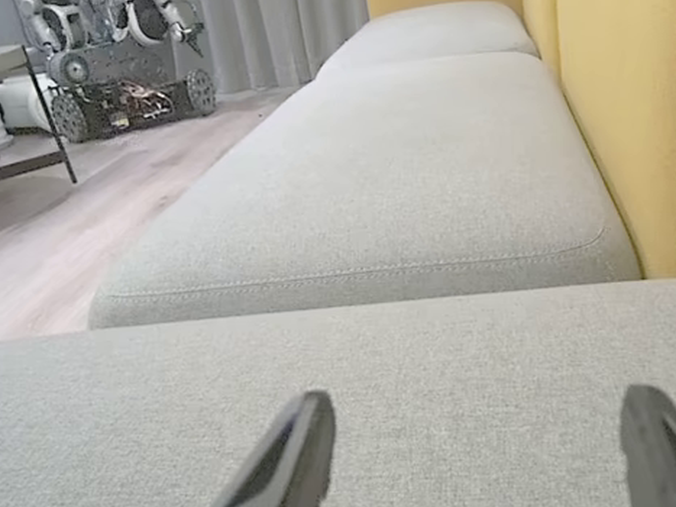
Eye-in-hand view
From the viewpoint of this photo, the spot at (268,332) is 20.0 in away.
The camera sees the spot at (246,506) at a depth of 3.4 in.
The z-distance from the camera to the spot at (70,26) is 149.3 in.
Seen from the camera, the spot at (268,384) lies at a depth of 16.7 in.
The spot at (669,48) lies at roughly 22.2 in from the camera.
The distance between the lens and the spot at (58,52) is 142.5 in.
